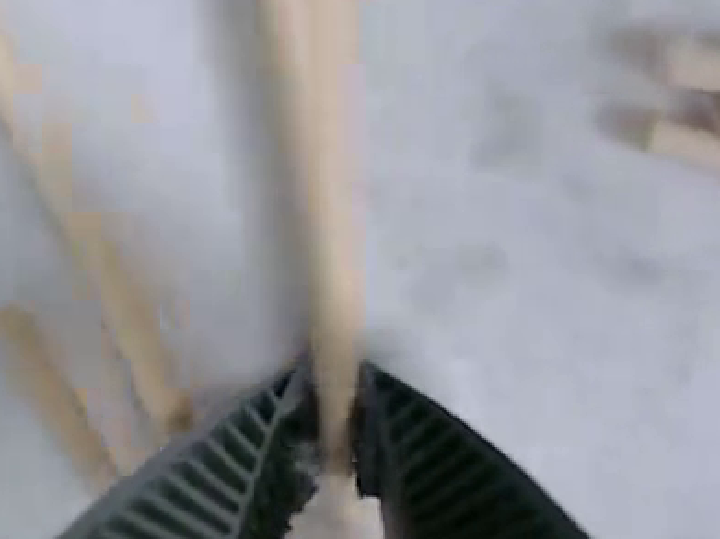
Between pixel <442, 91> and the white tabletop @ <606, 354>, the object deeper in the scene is the white tabletop @ <606, 354>.
